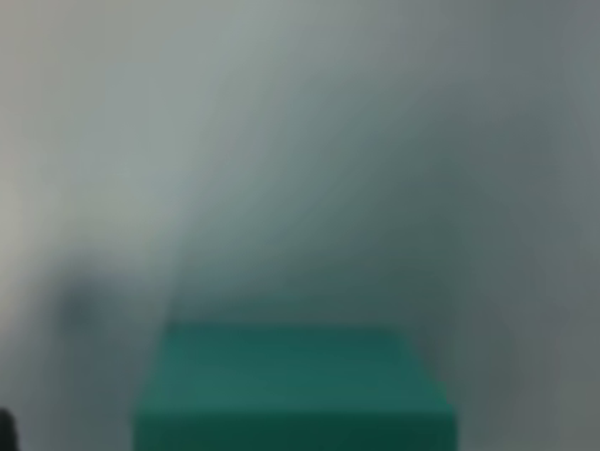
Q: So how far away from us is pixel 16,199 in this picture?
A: 14.0 cm.
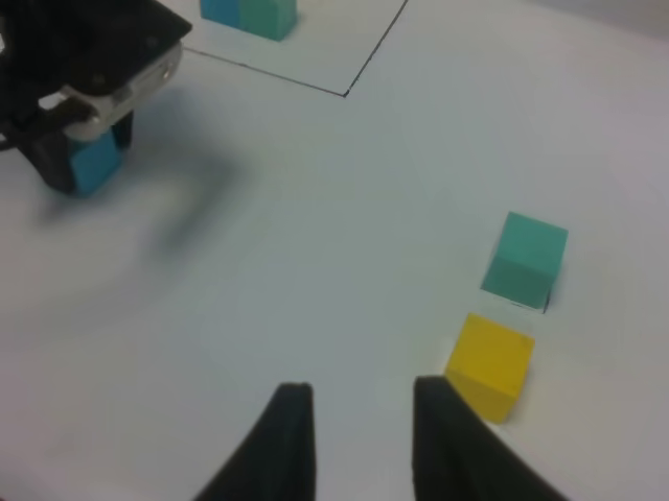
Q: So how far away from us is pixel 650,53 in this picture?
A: 62.1 cm.
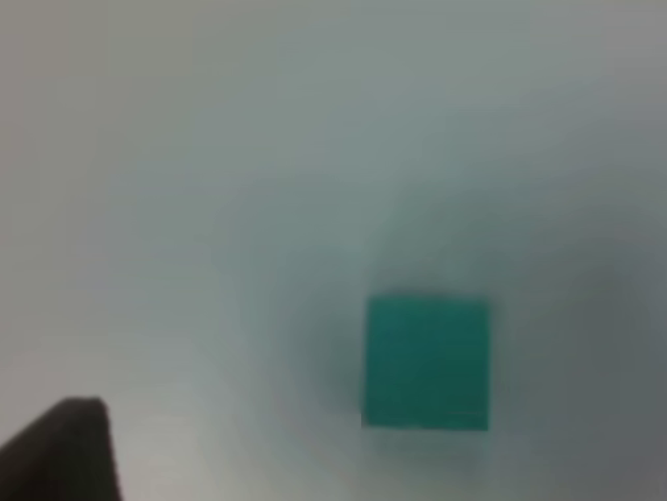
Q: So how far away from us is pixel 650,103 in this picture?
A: 31.0 cm.
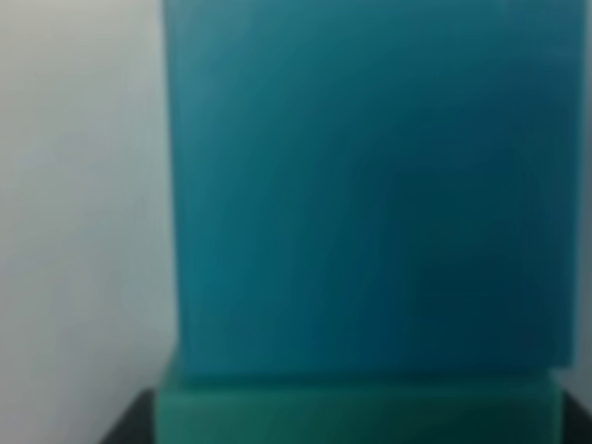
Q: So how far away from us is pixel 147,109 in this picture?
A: 12.4 cm.
